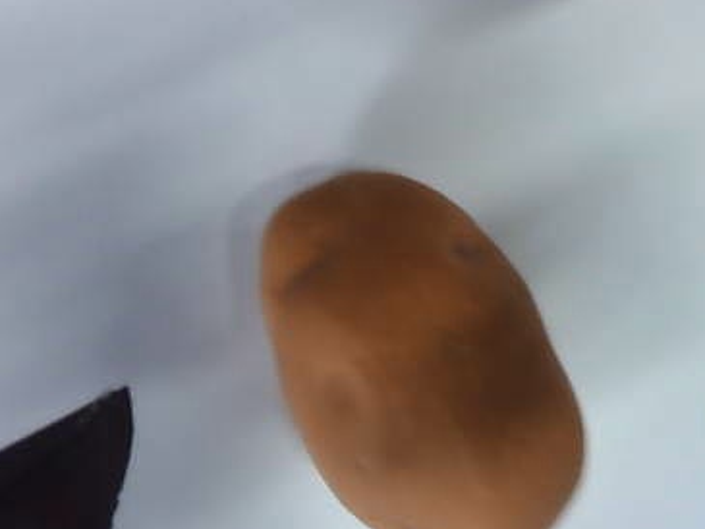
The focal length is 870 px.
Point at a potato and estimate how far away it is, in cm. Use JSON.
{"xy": [420, 365], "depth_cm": 16.5}
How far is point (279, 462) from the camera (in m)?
0.231
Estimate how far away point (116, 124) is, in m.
0.234
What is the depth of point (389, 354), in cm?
16.6
